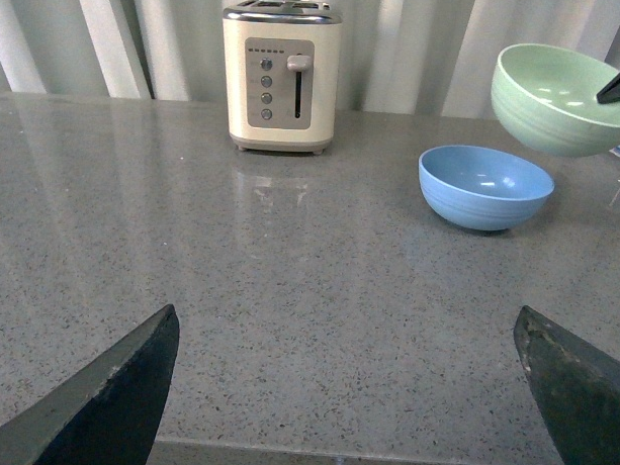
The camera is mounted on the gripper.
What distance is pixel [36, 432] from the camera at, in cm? approximately 6.0 centimetres
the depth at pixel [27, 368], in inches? approximately 9.9 inches
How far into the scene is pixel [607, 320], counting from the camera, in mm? approximately 318 millimetres
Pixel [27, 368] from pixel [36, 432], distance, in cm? approximately 24.4 centimetres
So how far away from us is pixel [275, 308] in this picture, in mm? approximately 311 millimetres
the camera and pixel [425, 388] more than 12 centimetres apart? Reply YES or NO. YES
